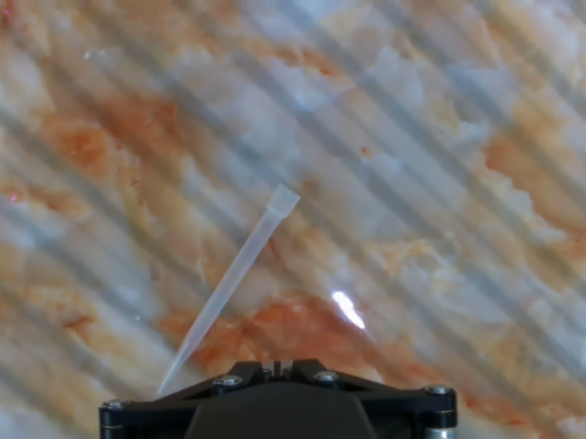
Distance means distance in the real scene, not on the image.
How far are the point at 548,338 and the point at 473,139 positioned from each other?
0.456 feet

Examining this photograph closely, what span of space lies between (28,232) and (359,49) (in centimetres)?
22.9

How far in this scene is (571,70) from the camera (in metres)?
0.34

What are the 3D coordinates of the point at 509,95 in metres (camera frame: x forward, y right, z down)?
(0.344, 0.133, -0.076)

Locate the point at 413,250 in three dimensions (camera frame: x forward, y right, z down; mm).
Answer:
(350, 76, 20)

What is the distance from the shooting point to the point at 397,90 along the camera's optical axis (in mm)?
339

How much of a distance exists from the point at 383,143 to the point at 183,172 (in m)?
0.12

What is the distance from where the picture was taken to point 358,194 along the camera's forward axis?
13.54 inches

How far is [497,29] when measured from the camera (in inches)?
13.37

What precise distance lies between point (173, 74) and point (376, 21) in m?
0.12

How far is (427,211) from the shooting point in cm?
34.8

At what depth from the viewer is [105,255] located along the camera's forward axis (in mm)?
337

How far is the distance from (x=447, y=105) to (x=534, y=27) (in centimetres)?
7.0

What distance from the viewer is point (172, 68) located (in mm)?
329

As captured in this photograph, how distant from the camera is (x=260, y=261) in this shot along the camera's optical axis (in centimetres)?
34.4

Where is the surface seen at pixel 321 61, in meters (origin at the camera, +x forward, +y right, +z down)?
(0.334, 0.017, -0.095)

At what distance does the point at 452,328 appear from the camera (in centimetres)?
35.6

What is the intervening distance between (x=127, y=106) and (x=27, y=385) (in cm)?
18.4
